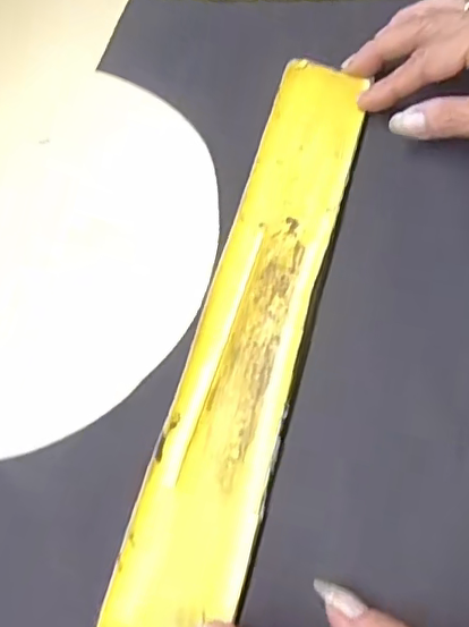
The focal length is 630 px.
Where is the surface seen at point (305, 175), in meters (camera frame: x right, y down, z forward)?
(0.035, -0.069, 0.304)

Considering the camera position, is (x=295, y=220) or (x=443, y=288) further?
(x=443, y=288)

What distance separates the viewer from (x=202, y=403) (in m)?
0.27

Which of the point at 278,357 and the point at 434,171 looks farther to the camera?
the point at 434,171

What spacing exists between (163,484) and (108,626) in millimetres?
49

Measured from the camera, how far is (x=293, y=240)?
0.956 feet

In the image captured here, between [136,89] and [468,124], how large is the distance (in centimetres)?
17.7

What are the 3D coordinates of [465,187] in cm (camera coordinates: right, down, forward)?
(11.8, -6.4, 30.9)

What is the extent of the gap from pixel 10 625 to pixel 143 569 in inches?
2.16

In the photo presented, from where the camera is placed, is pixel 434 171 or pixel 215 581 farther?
pixel 434 171

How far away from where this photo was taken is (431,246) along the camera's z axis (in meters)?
0.33

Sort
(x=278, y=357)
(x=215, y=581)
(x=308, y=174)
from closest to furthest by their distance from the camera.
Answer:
1. (x=215, y=581)
2. (x=278, y=357)
3. (x=308, y=174)

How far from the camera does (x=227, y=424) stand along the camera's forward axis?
0.27 meters

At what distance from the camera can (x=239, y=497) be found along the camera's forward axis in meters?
0.26

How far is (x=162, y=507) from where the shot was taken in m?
0.26

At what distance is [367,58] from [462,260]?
116 millimetres

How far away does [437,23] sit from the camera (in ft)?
0.94

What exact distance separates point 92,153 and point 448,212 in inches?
7.70

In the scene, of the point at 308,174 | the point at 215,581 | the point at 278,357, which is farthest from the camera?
the point at 308,174

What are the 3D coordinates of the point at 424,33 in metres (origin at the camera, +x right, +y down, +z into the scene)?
(0.093, -0.137, 0.287)

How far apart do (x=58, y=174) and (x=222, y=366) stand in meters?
0.16

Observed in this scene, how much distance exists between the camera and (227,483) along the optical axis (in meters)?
0.26

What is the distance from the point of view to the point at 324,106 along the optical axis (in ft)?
1.03
